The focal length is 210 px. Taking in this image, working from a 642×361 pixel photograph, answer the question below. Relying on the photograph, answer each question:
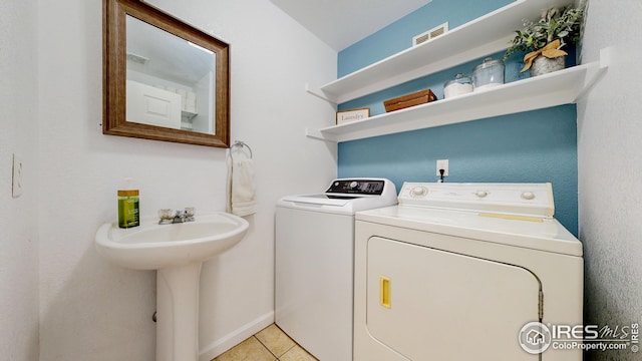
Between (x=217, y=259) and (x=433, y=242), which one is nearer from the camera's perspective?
(x=433, y=242)

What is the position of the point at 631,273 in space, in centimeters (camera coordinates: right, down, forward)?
(78, 23, 51)

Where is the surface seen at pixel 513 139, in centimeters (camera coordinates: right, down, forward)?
(115, -24, 123)

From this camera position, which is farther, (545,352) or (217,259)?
(217,259)

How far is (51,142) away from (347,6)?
75.1 inches

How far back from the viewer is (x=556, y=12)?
1.01m

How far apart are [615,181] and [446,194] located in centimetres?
70

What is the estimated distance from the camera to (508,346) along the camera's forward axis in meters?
0.67

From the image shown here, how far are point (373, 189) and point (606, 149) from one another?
1026 mm

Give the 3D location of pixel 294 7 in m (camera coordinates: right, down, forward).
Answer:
(-0.21, -1.35, 1.60)

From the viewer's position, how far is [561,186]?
3.58 feet

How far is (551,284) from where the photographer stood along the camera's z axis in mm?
609

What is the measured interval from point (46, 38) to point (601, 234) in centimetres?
218

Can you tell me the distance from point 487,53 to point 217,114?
5.63ft

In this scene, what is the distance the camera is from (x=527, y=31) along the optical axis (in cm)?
105

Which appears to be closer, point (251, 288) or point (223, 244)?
point (223, 244)

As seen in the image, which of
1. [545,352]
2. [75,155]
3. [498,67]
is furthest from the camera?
[498,67]

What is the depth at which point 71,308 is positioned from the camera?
87 cm

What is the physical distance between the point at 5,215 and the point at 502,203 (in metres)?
1.90

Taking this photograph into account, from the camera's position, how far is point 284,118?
5.45ft

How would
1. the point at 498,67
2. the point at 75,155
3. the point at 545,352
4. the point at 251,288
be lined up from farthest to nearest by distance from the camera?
the point at 251,288
the point at 498,67
the point at 75,155
the point at 545,352

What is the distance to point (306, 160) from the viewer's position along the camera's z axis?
6.01ft

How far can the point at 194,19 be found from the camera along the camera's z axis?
47.0 inches
